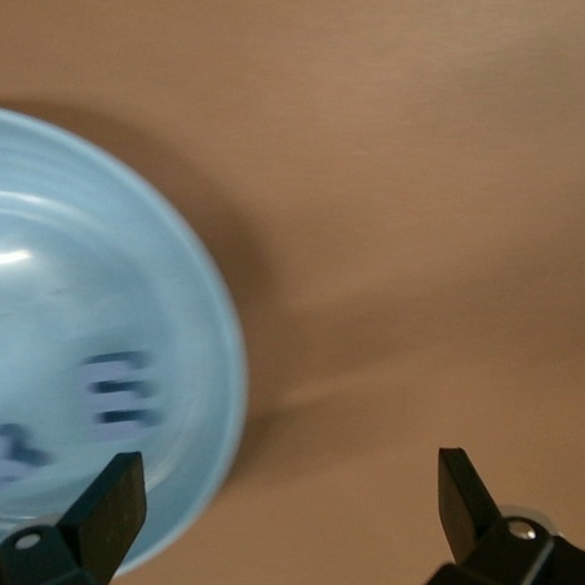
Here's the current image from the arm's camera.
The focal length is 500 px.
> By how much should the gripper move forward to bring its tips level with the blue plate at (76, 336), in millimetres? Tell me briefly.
Estimated 46 mm.
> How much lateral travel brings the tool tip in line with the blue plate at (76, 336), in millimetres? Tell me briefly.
91 mm to the left, approximately.
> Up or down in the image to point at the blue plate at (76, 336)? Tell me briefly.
It's up.
